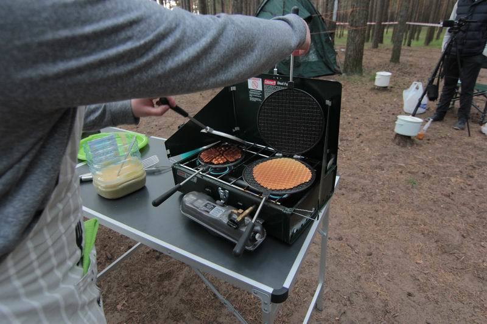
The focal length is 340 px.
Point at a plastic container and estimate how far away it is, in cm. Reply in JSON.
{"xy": [115, 165], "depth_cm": 111.6}
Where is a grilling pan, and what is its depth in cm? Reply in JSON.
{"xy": [192, 175], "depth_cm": 97.6}
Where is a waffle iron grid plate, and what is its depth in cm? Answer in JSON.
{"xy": [291, 121], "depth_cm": 105.1}
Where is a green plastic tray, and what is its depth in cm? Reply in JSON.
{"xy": [95, 136], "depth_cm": 141.9}
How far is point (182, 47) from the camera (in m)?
0.532
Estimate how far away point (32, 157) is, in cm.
54.7
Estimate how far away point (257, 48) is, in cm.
59.9
